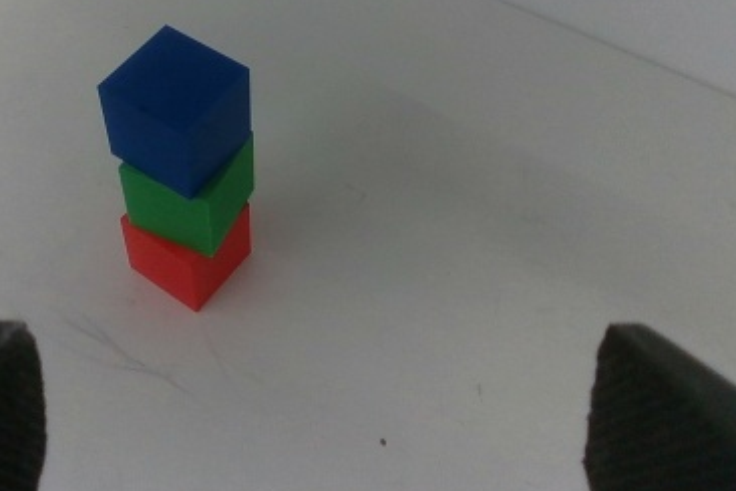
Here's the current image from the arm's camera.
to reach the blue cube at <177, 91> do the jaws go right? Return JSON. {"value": false}
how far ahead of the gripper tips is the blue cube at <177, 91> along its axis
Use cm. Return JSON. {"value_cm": 28.7}
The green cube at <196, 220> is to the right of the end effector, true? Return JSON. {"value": false}
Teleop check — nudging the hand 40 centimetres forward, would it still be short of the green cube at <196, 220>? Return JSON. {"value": false}
